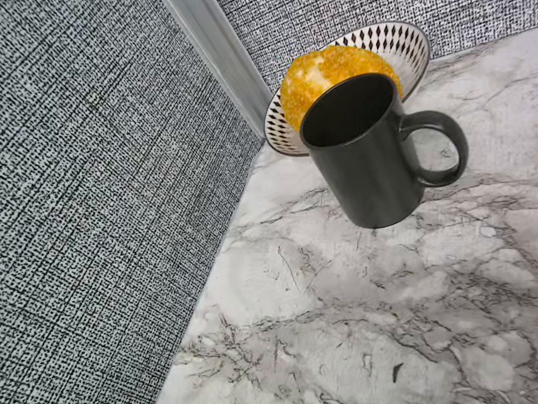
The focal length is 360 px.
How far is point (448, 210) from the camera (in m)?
0.300
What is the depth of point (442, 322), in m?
0.255
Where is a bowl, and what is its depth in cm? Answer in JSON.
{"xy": [395, 39], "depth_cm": 44.2}
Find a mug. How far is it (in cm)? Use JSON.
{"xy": [368, 175], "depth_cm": 28.4}
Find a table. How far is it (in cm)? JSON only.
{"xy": [503, 332], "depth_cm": 23.4}
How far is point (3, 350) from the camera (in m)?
0.333
